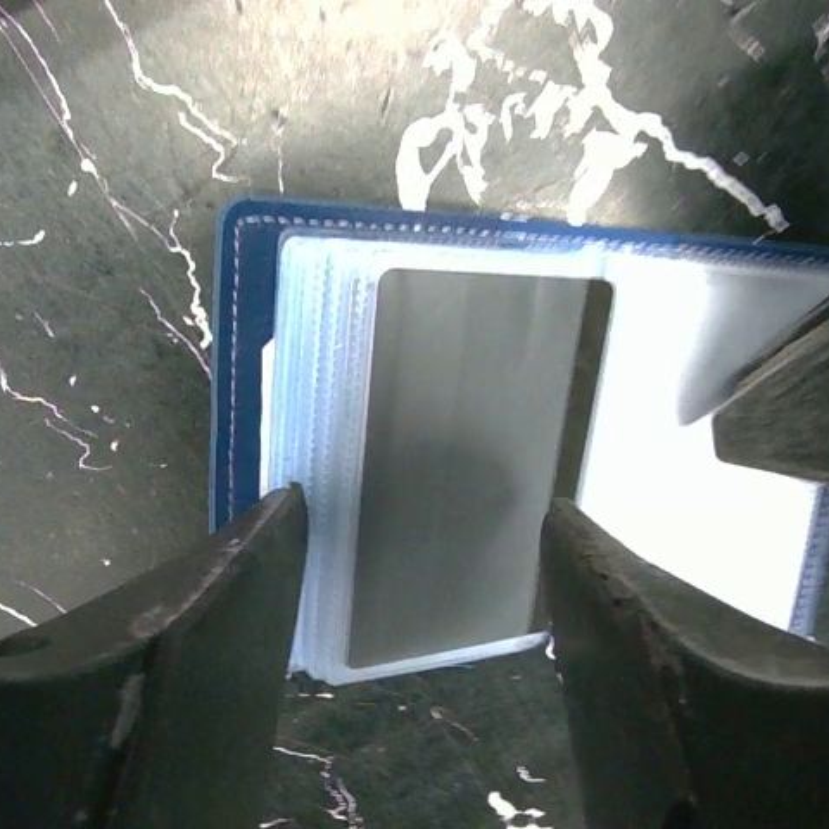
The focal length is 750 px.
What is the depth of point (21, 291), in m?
0.15
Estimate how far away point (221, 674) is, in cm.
9.7
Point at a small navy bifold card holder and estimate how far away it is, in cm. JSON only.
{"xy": [477, 363], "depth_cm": 16.0}
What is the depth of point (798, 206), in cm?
17.2
